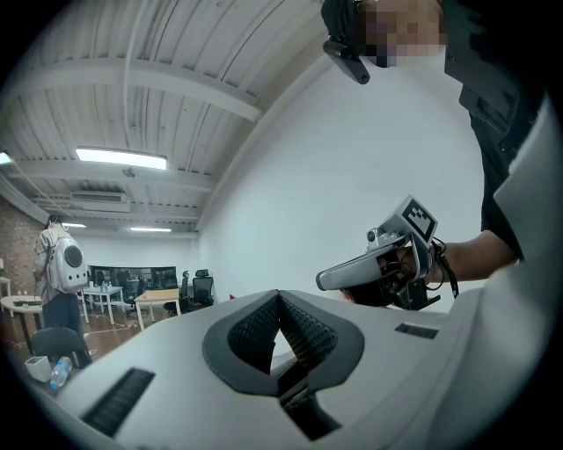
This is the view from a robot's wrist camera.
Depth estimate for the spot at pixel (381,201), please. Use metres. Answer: 0.604 m
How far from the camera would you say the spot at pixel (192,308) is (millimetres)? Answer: 2150 mm
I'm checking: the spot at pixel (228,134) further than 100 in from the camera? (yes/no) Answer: no
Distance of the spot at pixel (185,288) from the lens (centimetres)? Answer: 240.8 cm
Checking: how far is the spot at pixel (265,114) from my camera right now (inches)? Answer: 47.4 in
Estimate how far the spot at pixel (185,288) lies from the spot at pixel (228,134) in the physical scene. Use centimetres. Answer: 318.3 cm
